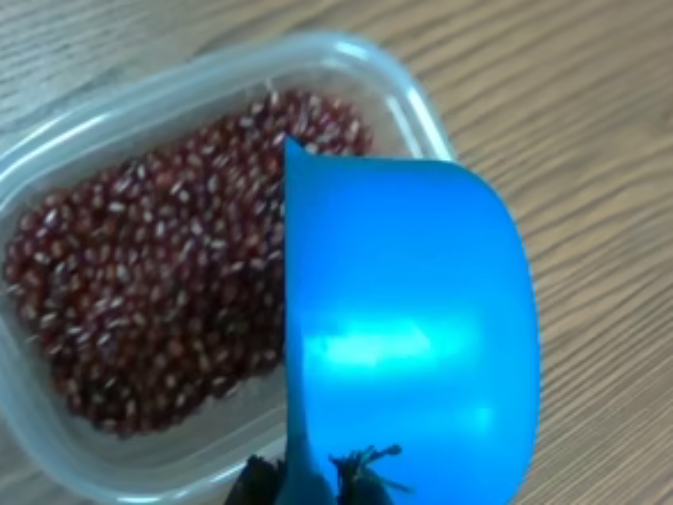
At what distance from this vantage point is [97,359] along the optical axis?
249 mm

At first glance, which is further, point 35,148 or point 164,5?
point 164,5

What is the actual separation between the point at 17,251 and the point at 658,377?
304 millimetres

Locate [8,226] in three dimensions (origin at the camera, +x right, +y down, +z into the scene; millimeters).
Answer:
(-103, -8, 232)

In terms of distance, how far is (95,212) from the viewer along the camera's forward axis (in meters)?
0.251

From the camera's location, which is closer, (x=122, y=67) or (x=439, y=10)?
(x=122, y=67)

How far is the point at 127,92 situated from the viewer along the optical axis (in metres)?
0.218

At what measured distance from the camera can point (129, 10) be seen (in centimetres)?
28.7

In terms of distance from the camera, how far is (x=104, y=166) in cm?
24.8

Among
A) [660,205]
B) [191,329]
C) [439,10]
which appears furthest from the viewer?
[660,205]

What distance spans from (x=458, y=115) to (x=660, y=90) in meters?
0.120

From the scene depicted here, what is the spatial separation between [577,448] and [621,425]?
0.091 feet

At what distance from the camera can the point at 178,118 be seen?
0.768ft

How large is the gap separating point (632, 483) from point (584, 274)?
0.106m

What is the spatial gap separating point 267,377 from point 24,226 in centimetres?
9.8

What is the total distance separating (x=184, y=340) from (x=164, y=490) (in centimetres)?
6.1

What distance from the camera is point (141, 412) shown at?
9.96 inches

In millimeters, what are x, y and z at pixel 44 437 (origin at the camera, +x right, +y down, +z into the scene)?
(-81, 51, 207)

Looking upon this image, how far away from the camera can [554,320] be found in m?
0.354

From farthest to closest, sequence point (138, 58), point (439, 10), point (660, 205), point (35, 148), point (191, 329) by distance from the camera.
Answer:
point (660, 205) > point (439, 10) > point (138, 58) > point (191, 329) > point (35, 148)

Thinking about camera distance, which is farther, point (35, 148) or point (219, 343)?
point (219, 343)

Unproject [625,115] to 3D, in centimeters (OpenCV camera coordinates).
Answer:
(14.5, -6.9, 37.1)

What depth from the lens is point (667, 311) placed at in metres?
0.378
